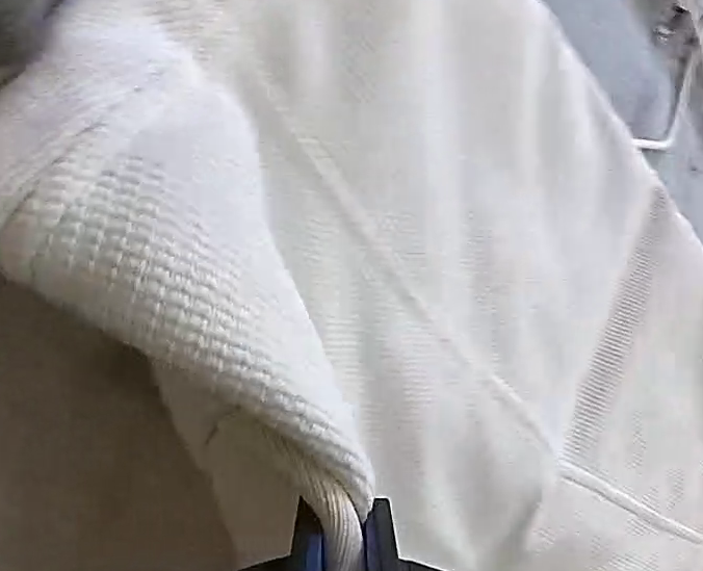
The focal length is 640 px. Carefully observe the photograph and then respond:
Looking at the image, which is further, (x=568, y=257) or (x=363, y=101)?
(x=568, y=257)

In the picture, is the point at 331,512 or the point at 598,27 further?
the point at 598,27

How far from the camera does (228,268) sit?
4.35 inches

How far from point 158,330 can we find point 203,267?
0.01 meters

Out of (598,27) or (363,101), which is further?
(598,27)

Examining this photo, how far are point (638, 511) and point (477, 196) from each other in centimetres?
21.3

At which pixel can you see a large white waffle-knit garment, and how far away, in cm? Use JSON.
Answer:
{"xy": [447, 229], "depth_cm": 22.4}

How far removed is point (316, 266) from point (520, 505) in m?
0.15

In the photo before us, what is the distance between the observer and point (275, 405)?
4.14 inches

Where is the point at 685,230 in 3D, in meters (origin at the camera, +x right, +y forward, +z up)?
(0.201, 0.347, 0.038)

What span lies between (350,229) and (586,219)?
14.2 cm

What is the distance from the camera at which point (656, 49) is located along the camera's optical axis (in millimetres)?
374

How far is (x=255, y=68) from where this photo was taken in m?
0.17

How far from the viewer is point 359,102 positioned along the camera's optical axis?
0.643ft

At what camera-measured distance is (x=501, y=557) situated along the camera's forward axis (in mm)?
251

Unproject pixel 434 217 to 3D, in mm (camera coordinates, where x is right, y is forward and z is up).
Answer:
(28, 219, 24)

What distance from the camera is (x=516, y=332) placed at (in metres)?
0.25

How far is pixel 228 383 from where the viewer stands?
0.345ft
